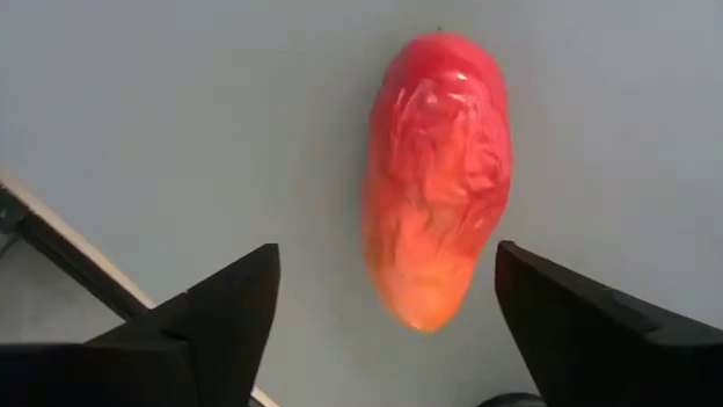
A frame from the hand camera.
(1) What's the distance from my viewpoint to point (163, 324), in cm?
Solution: 6.2 centimetres
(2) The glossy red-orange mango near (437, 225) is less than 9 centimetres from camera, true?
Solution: No
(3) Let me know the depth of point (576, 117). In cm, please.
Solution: 17.5 centimetres
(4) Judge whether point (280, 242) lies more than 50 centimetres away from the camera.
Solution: No
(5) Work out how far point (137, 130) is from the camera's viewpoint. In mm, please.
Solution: 196 millimetres
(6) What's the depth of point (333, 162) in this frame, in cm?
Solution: 19.6 centimetres
